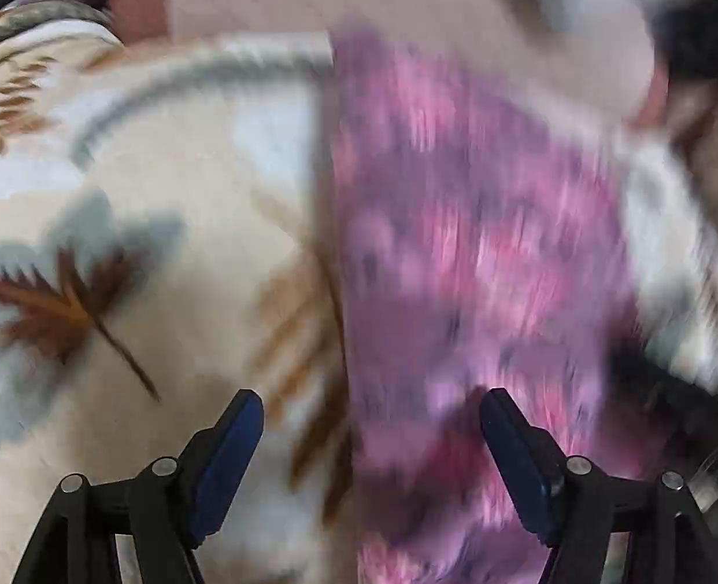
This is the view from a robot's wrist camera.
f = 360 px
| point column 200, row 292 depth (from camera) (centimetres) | 15 |
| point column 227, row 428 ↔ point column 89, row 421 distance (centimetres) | 8 |
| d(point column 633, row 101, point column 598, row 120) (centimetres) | 8 |
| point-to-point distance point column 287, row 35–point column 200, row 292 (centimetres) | 30 |
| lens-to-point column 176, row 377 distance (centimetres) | 13 |
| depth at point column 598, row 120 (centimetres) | 38 |
